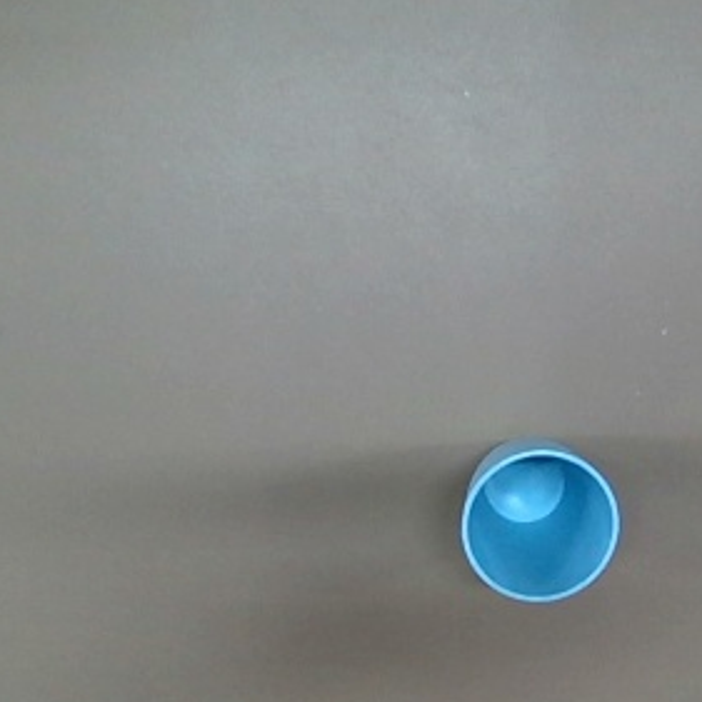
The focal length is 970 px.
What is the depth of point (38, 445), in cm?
55.7
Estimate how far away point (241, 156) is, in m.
0.53
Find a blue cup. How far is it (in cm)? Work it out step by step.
Location: (540, 518)
Edges: (463, 520), (618, 520)
Size in pixels = 618 - 463 = 155 px
True size ≈ 8.9 cm
Depth = focal length × true size / size in pixels = 970 × 8.9 / 155 = 55.7 cm
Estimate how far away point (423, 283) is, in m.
0.55
